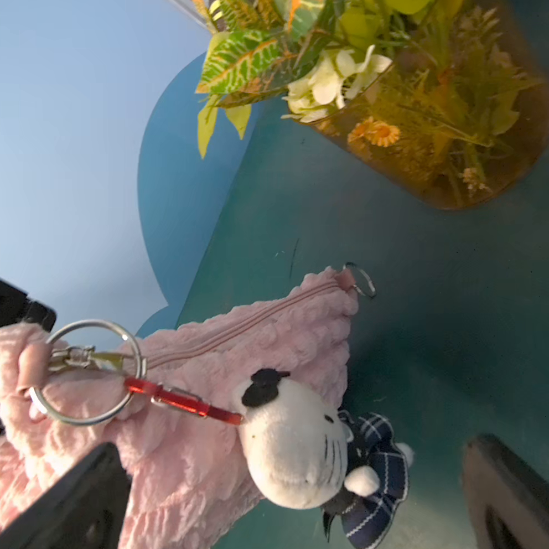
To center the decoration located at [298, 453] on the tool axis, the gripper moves 0.2 inches to the right and 2.4 inches down.
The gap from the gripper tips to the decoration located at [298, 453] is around 3.1 inches.
